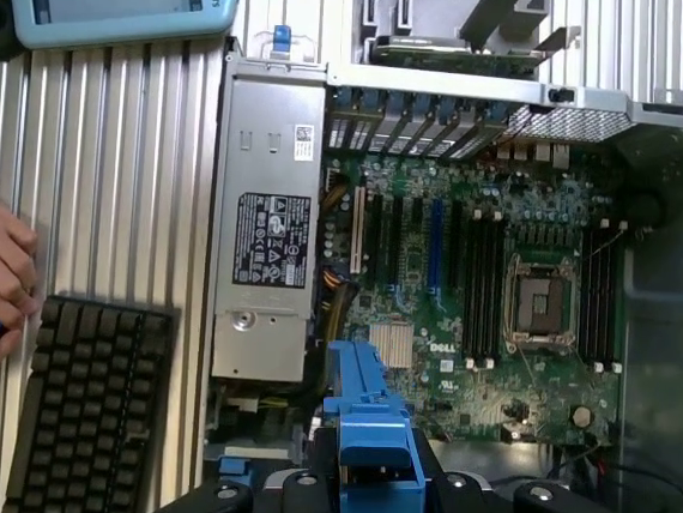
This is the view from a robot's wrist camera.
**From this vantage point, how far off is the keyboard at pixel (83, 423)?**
The depth is 43.9 centimetres.

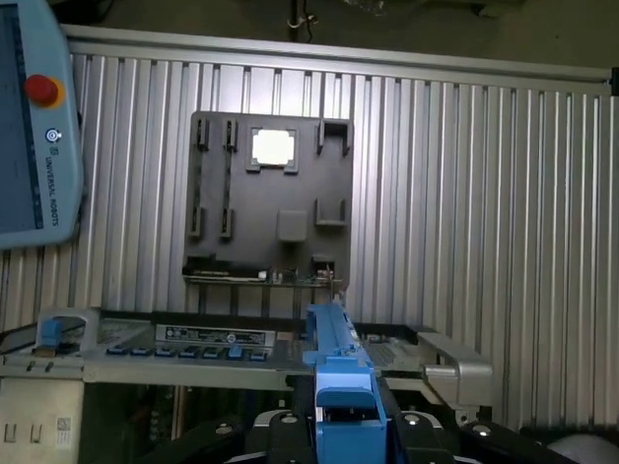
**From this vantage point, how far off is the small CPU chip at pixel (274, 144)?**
The depth is 47.6 centimetres.

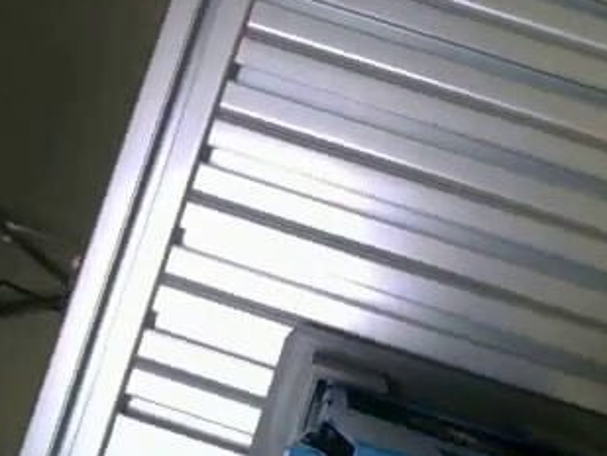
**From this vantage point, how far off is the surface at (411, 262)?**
The depth is 34.9 centimetres.

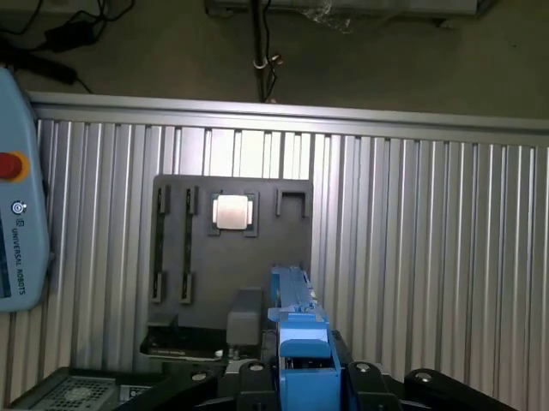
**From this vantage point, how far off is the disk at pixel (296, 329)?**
The depth is 10.9 centimetres.

